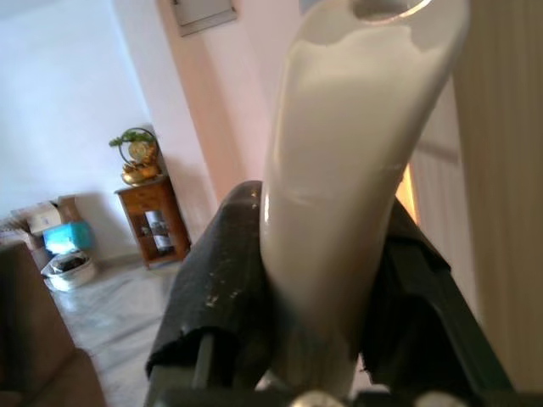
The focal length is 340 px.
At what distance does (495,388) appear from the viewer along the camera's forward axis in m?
0.071

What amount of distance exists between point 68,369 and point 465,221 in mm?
1131

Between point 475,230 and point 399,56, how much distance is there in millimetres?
841

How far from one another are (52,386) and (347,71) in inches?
45.34

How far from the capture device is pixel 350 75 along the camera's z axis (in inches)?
2.95

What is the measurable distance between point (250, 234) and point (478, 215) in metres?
0.860

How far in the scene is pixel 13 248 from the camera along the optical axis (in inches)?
36.81

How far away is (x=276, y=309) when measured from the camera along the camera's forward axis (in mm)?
64

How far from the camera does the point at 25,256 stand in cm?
95.0

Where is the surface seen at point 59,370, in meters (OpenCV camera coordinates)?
(-0.590, 0.477, 0.952)

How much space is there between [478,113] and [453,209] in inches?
9.27

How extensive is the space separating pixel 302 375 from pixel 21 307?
1087mm

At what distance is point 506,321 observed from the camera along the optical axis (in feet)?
2.674

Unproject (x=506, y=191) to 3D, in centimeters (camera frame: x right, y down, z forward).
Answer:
(52.8, -1.6, 77.4)

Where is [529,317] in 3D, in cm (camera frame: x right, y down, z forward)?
(60.3, 27.9, 80.7)

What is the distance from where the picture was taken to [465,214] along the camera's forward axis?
80.1 centimetres

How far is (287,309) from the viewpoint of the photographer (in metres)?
0.063

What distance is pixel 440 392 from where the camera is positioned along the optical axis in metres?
0.077
